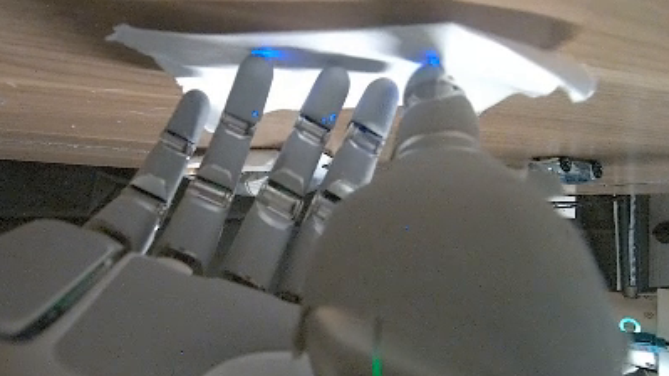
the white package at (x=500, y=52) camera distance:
5.7 inches.
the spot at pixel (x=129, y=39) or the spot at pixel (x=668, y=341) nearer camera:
The spot at pixel (x=129, y=39).
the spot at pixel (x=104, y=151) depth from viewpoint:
17.4 inches.
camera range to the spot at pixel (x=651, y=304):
14.4 inches.
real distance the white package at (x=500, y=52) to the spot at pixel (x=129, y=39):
5.3 inches.
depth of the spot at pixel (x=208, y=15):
4.6 inches.
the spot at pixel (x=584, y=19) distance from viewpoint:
5.1 inches.
